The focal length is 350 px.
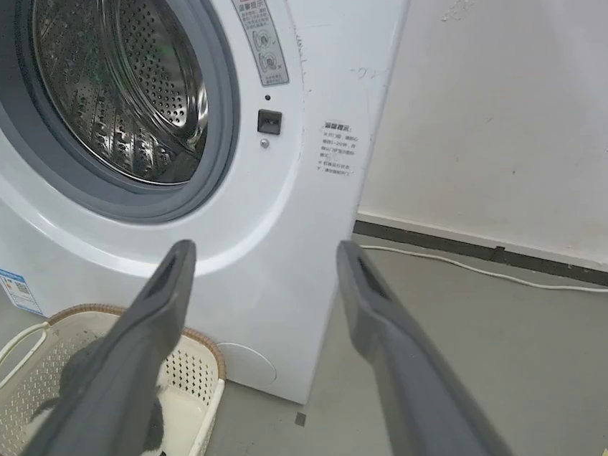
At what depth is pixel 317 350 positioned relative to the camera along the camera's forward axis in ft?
1.57

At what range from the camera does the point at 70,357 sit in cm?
52.1

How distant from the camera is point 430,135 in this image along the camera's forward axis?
0.83m

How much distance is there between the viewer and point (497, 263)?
95.0 cm

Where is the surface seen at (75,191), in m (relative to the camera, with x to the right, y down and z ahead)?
(-0.310, -0.051, 0.439)

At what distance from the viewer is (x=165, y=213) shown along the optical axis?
421 millimetres

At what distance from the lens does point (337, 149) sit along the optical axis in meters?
0.31

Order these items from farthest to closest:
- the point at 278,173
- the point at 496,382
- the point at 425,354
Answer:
the point at 496,382
the point at 278,173
the point at 425,354

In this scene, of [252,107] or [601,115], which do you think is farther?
[601,115]

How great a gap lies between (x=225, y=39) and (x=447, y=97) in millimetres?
617

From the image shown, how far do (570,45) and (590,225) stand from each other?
1.326ft

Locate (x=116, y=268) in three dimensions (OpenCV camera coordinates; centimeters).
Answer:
(-27.3, 5.9, 48.0)

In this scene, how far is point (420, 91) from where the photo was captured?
0.79 metres

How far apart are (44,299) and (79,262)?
180 millimetres

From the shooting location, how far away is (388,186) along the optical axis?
3.013ft

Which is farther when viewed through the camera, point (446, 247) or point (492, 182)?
point (446, 247)

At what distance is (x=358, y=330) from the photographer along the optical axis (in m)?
0.09

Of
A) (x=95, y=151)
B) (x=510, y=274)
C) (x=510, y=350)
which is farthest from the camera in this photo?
(x=510, y=274)

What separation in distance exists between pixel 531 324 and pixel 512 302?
0.209ft

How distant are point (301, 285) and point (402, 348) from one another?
1.113 ft

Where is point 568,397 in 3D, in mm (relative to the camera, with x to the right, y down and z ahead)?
(481, 310, 683)

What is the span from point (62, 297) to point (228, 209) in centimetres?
39.6
